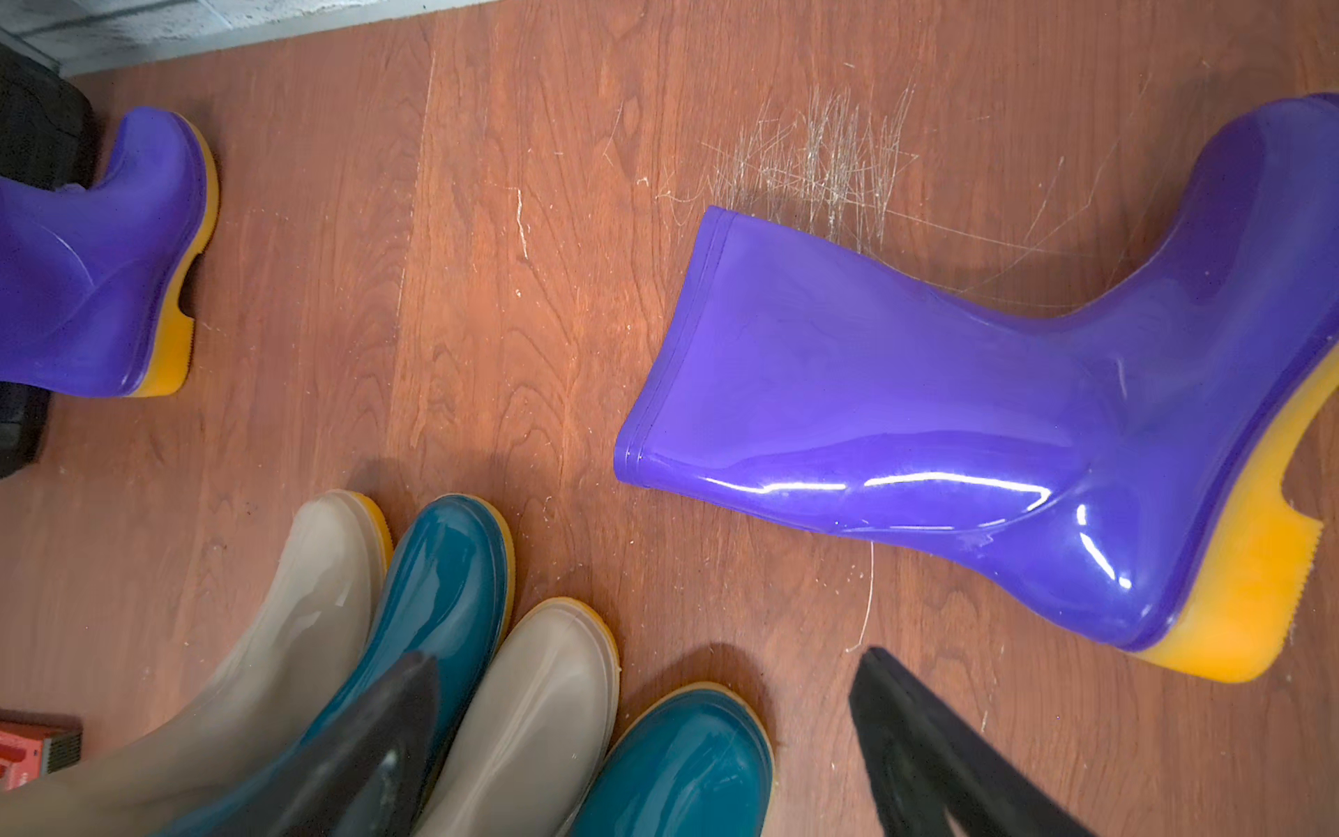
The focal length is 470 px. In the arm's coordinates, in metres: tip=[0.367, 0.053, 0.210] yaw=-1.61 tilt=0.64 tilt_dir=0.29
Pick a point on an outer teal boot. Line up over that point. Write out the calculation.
Outer teal boot: at (685, 777)
Spot straight below the gripper: (724, 546)
Gap right in the picture ≈ -0.018 m
Gap up in the picture ≈ -0.104 m
Picture right, in the arm's axes = (cos(yaw), sin(yaw)) = (cos(-1.61), sin(-1.61)) = (-0.039, -0.999)
Picture up, in the arm's axes = (-sin(yaw), cos(yaw)) = (0.999, -0.039)
Move = gap right * picture right + gap up * picture up = -0.018 * (-0.039, -0.999) + (-0.104) * (0.999, -0.039) = (-0.103, 0.022) m
Target = tip + move = (0.367, 0.053) + (-0.103, 0.022) = (0.264, 0.075) m
Distance to move = sqrt((-0.103)^2 + 0.022^2) = 0.105 m
Lined up already (within 0.02 m)? 0.105 >= 0.02, so no
